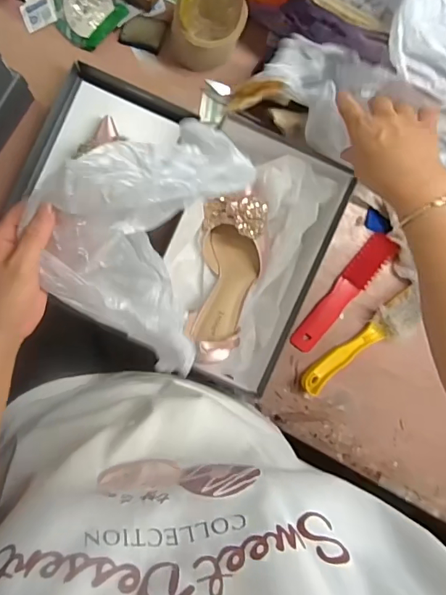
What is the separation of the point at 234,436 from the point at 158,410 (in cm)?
6.5

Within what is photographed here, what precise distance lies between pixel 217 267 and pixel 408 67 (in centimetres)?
30.3

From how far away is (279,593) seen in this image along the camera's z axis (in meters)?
0.246

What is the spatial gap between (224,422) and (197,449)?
0.041 meters

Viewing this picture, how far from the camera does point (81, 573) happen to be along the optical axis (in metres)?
0.247

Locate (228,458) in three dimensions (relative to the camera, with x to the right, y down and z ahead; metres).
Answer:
(-0.002, 0.117, 0.375)

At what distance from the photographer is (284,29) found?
0.572 m

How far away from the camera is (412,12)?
1.502 feet

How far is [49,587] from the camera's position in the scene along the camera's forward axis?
0.782 feet

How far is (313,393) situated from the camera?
657 mm

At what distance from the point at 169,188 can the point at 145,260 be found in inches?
5.58

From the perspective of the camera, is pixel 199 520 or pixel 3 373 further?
pixel 3 373

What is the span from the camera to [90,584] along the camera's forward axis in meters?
0.244

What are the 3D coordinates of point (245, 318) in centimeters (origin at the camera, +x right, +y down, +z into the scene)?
(2.0, 2.0, 61.5)

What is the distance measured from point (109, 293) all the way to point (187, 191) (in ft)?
0.504

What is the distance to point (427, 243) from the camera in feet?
1.390

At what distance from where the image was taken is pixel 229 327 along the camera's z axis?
557 millimetres

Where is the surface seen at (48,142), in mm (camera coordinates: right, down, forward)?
(-246, -219, 576)

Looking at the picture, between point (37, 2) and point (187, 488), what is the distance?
2.001 feet
